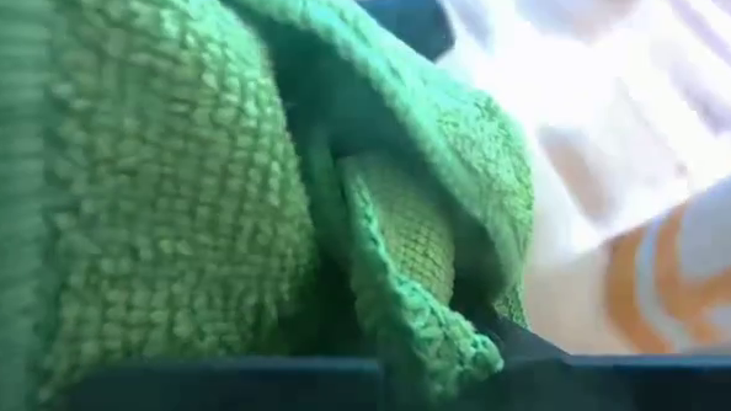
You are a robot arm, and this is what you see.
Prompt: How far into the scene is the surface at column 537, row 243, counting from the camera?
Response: 8.4 in or so.

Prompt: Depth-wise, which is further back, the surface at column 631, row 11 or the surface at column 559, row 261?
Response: The surface at column 631, row 11 is further away.

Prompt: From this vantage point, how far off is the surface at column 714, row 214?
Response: Close to 6.1 in.

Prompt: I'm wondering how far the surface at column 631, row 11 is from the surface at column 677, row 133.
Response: Close to 5.0 in.

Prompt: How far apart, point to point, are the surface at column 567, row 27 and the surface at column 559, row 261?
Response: Best guess: 7.8 in.

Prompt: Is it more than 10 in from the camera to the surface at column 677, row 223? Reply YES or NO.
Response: NO.

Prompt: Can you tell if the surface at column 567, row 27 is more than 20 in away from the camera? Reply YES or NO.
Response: NO.

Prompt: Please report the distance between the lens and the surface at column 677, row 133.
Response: It's about 10.7 in away.

